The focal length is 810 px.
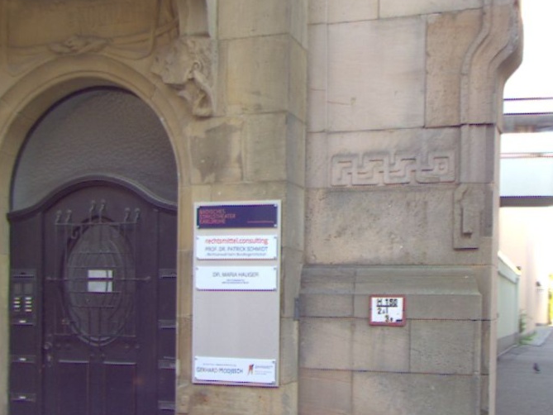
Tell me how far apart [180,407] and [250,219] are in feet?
4.38

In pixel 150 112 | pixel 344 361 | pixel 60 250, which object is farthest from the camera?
pixel 60 250

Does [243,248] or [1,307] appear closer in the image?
[243,248]

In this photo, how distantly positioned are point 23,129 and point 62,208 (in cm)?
76

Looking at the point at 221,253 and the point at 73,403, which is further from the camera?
the point at 73,403

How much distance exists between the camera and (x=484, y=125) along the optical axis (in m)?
5.49

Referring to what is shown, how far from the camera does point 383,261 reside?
218 inches

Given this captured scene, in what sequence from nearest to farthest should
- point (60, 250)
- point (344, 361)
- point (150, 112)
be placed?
point (344, 361) → point (150, 112) → point (60, 250)

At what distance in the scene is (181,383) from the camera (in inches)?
216

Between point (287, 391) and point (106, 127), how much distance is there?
3.95 m

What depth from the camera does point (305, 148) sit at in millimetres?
5827

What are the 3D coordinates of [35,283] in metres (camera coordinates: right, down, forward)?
(-1.93, 0.59, 6.58)

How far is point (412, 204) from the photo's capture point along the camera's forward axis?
5492 millimetres

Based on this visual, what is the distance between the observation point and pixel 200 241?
220 inches

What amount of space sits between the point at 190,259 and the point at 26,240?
5.41ft

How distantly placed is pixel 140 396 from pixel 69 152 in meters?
2.75

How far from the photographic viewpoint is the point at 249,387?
17.6 feet

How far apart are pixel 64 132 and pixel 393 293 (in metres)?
3.74

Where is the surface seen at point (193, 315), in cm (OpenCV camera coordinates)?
(-57, 71, 555)

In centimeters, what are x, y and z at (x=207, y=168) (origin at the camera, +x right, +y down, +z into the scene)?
(-46, -25, 566)

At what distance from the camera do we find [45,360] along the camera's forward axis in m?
6.29

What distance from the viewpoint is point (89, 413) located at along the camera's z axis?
6.03 m

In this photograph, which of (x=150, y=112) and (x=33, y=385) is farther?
(x=33, y=385)
